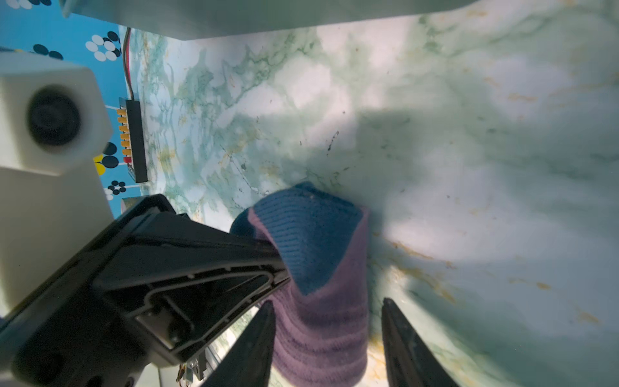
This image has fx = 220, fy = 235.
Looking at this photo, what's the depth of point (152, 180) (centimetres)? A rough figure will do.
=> 41 centimetres
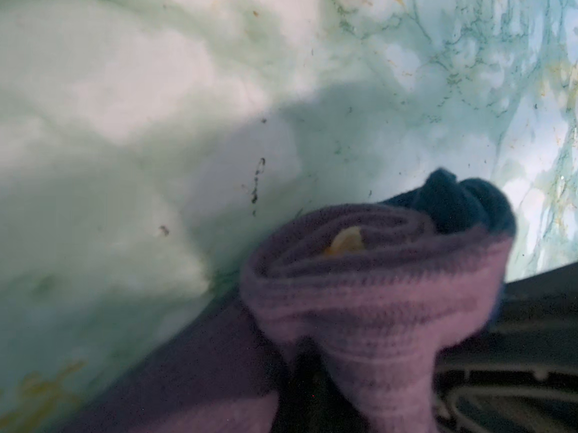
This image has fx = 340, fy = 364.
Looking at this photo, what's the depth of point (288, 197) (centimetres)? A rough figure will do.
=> 10 centimetres
